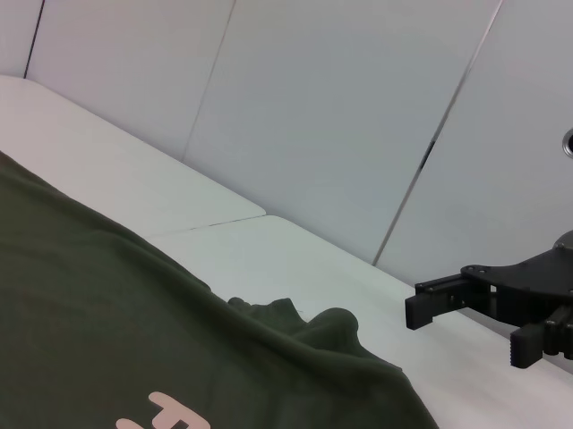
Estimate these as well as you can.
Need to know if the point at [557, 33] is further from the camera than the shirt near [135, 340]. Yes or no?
yes
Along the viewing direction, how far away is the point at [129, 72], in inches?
39.0 inches
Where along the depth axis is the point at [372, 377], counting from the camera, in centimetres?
43.1 centimetres
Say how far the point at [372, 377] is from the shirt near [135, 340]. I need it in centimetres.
18.5 centimetres
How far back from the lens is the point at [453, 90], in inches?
29.9 inches
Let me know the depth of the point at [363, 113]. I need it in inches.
32.2 inches
